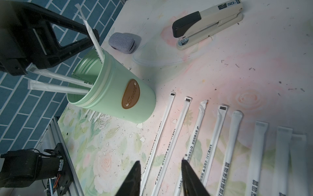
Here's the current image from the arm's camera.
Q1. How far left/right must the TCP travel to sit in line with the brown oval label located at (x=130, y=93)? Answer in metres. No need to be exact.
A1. left 0.05

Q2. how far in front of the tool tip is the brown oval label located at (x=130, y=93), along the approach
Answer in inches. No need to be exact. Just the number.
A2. 5

